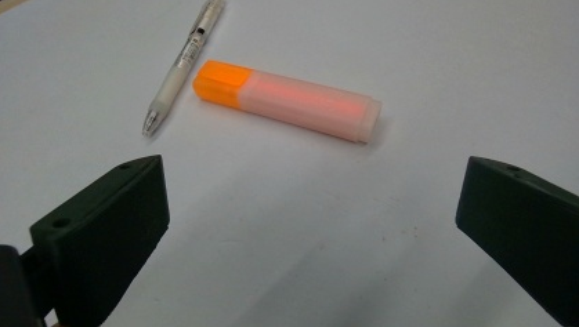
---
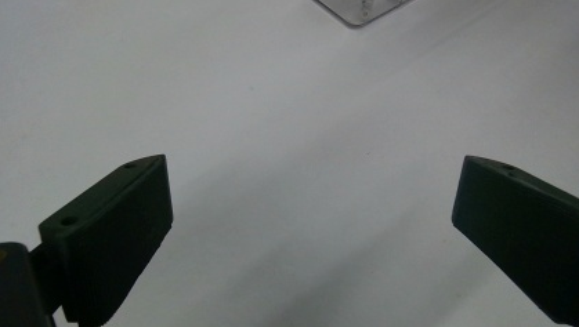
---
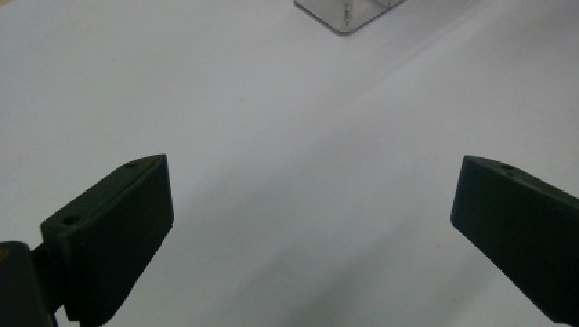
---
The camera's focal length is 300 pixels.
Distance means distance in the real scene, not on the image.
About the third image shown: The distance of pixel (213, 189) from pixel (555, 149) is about 17.7 cm.
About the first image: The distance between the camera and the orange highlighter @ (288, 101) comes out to 17.1 cm.
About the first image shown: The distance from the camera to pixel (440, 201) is 14.4 cm.
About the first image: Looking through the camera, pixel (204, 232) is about 15.3 cm away.
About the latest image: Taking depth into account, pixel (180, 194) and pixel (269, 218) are 5.0 cm apart.
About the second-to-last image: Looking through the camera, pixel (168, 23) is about 21.6 cm away.
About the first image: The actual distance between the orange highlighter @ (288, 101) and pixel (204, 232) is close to 8.5 cm.
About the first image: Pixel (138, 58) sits 23.6 cm from the camera.
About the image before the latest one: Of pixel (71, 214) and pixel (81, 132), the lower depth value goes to pixel (71, 214).
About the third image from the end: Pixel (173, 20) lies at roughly 25.7 cm from the camera.
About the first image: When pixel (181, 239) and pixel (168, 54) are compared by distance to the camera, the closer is pixel (181, 239).
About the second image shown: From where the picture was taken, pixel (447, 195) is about 14.6 cm away.
